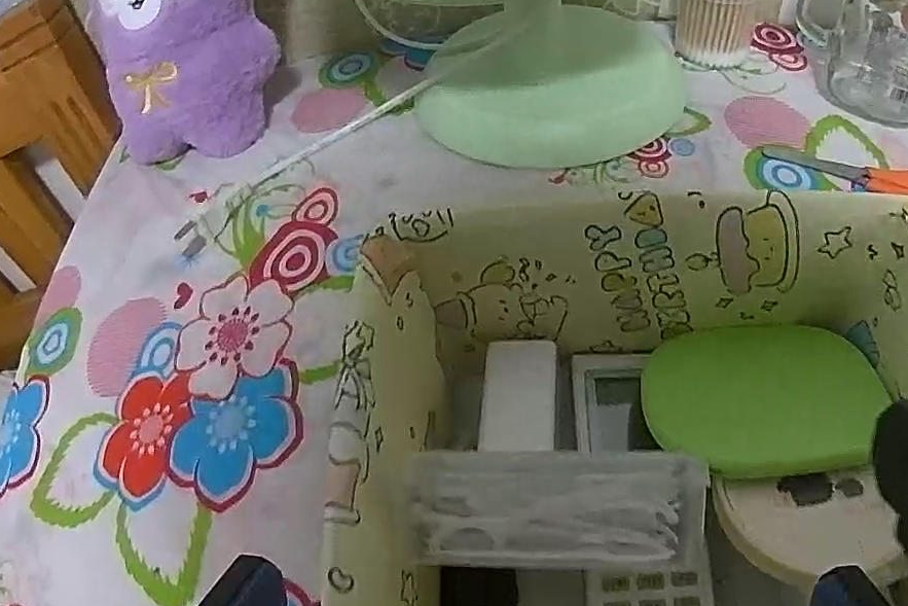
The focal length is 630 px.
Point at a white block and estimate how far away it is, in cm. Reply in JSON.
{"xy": [521, 393], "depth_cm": 22.0}
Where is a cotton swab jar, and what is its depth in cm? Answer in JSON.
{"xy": [717, 7], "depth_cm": 34.8}
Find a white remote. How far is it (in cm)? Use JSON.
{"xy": [650, 599], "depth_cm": 19.9}
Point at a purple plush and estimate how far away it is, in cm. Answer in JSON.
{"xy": [177, 12], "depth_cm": 28.8}
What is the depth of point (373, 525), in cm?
16.0
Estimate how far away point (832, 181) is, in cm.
33.0
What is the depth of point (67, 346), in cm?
30.1
